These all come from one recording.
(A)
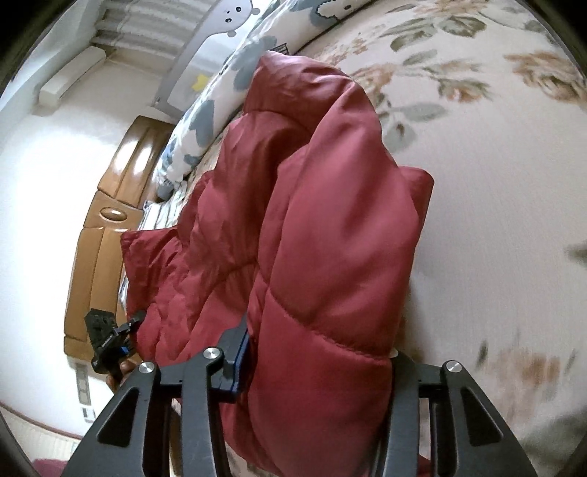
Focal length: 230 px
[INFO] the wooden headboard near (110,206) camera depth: 1.026 m
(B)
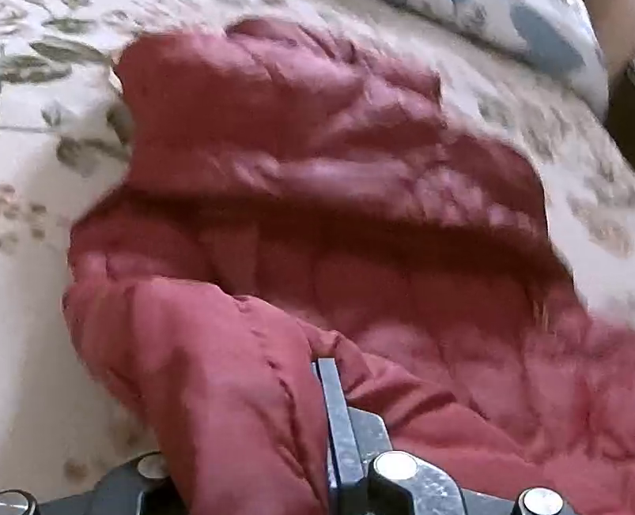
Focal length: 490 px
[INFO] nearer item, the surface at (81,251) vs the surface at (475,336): the surface at (81,251)
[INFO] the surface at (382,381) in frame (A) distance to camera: 0.063 m
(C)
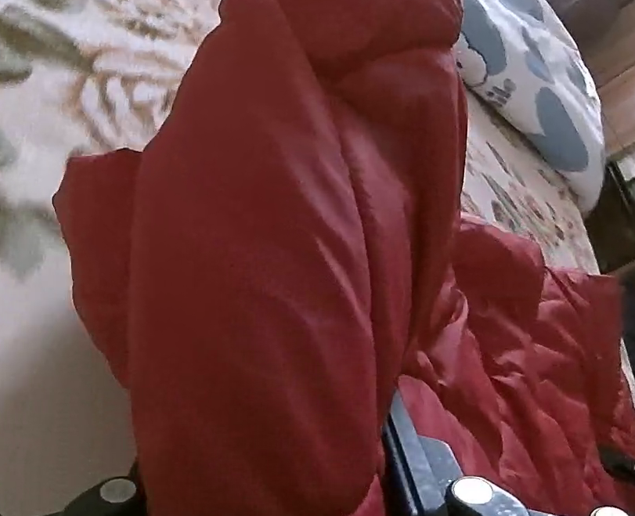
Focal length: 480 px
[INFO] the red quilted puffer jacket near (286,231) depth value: 0.082 m
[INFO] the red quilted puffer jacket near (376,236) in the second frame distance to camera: 0.365 m
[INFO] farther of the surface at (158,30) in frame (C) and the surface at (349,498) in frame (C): the surface at (158,30) in frame (C)
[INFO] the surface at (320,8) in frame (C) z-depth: 0.107 m
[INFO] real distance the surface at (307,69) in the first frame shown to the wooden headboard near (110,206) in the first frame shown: 1.507 m
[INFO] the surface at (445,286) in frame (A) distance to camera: 0.136 m
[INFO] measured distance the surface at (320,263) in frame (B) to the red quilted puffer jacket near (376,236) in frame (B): 0.060 m
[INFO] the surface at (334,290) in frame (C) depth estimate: 0.082 m
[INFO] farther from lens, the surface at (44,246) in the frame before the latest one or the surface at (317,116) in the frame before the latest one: the surface at (317,116) in the frame before the latest one
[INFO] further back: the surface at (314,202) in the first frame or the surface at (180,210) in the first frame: the surface at (180,210) in the first frame
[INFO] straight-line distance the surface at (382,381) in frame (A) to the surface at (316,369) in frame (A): 0.023 m
